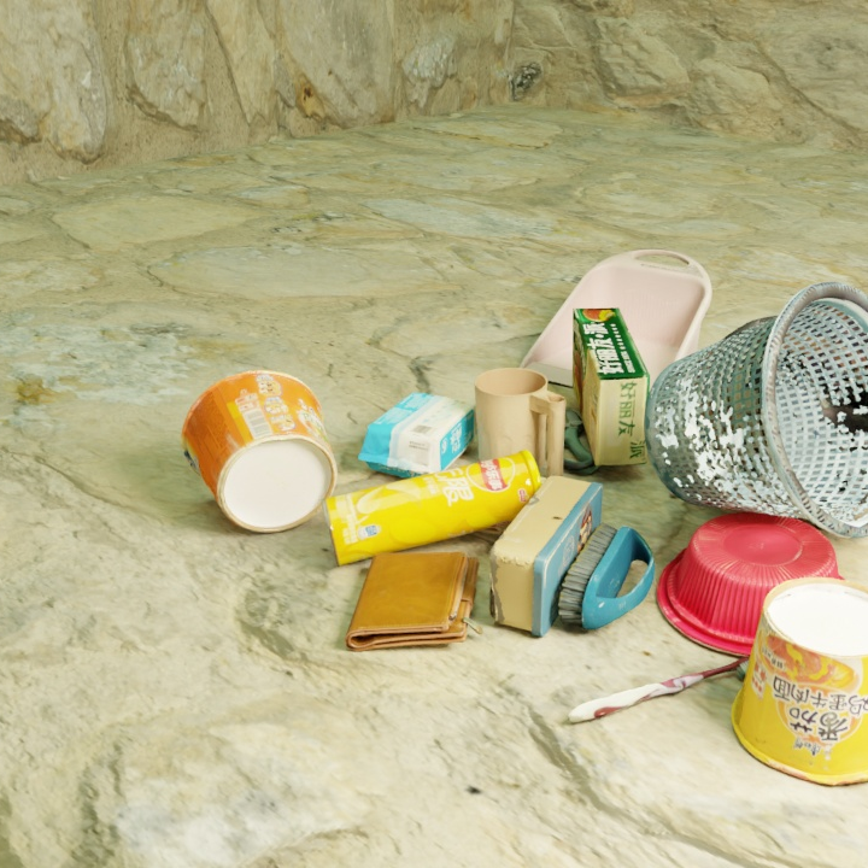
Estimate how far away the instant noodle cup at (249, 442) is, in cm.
115.4
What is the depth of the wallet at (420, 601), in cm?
101.6
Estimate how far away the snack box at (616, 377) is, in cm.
133.7
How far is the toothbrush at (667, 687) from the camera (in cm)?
91.7
